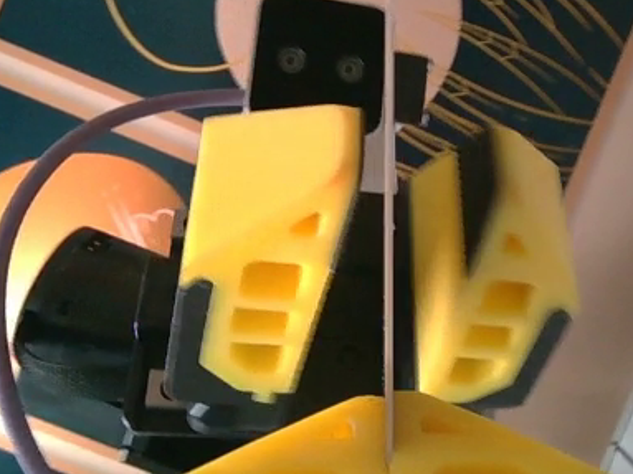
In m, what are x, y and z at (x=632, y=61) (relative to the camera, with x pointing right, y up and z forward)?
(0.327, 0.181, 0.639)

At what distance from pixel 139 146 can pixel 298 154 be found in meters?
0.600

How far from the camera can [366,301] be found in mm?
176

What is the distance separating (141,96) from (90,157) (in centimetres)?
8.1

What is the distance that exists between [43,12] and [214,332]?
25.77 inches

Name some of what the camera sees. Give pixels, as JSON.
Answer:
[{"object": "credit card", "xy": [389, 200]}]

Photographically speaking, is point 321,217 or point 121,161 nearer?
point 321,217

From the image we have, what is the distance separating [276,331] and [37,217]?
0.630m

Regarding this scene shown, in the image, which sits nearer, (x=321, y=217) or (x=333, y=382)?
(x=321, y=217)

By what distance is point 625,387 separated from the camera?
616 millimetres

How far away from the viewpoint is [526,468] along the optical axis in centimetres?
6.9

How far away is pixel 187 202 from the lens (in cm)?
68.1

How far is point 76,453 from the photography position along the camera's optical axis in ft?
2.207

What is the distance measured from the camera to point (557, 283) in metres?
0.118

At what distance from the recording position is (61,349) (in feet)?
0.782

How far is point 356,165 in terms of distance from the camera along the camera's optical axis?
0.106m

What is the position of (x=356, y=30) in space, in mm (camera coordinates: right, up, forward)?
(12, 64, 199)

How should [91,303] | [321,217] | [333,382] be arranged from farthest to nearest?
1. [91,303]
2. [333,382]
3. [321,217]
